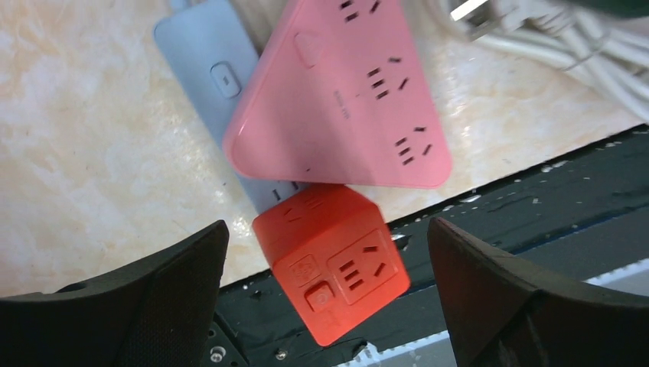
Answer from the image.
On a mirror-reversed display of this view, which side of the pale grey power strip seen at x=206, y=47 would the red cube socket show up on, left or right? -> Left.
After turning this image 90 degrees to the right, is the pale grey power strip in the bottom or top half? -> Top.
